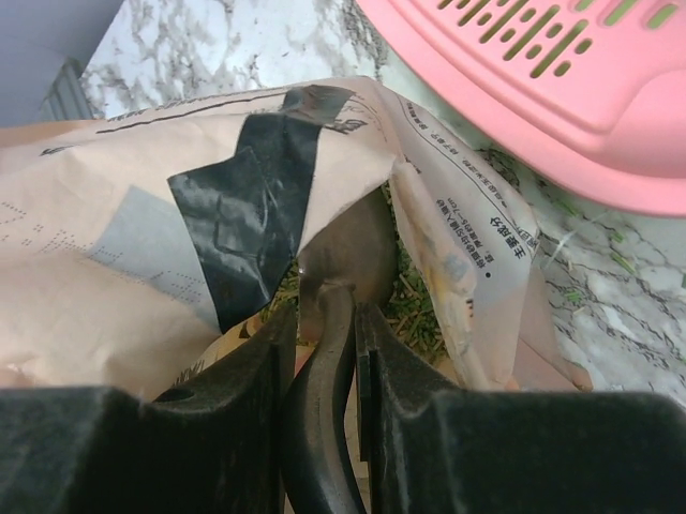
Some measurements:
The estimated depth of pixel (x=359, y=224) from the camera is 0.169 meters.
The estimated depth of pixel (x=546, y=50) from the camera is 0.152 meters.
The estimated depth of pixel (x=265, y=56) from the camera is 0.363 meters.
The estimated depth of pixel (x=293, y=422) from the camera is 0.093 meters.
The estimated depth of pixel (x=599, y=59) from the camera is 0.142 meters.
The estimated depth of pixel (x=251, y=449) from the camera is 0.069 meters.
